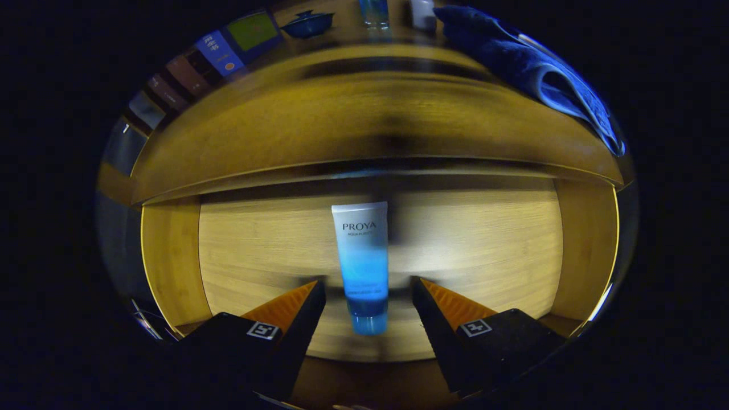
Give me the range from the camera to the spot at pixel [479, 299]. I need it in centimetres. 15.8
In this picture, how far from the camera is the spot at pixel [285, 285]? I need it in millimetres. 173
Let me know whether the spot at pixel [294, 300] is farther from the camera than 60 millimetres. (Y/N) Y
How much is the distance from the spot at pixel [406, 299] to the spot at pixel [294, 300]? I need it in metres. 0.108
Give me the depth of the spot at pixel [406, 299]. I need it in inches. 6.4
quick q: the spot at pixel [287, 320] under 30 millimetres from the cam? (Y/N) N
